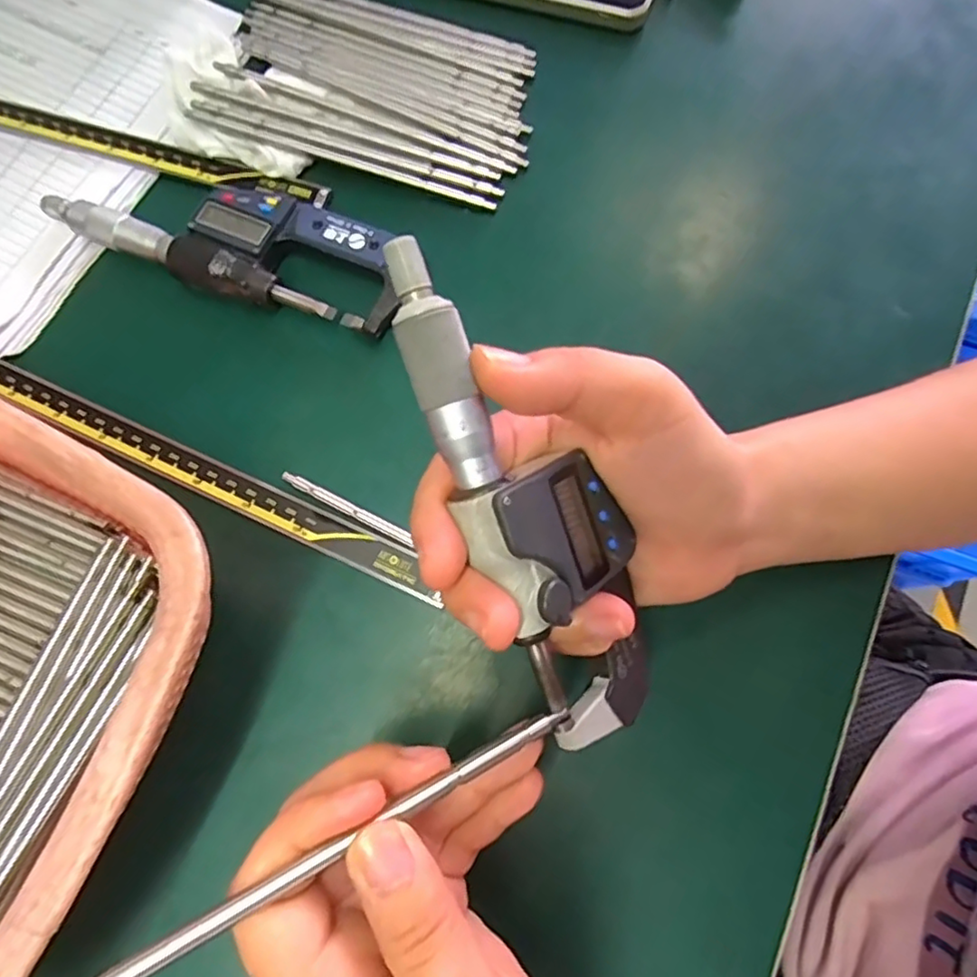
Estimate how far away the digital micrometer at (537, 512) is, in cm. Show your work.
Opposite edges: (400, 237), (632, 725)
Physical size ≈ 15.4 cm
Size in pixels = √((632 − 400)² + (725 − 237)²) = 540 px
Focal length ≈ 630 px
Depth = focal length × physical size / size in pixels = 630 × 15.4 / 540 = 18.0 cm
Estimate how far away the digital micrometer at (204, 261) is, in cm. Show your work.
Opposite edges: (40, 202), (396, 295)
Physical size ≈ 17.6 cm
Size in pixels = √((396 − 40)² + (295 − 202)²) = 368 px
Depth = focal length × physical size / size in pixels = 630 × 17.6 / 368 = 30.1 cm
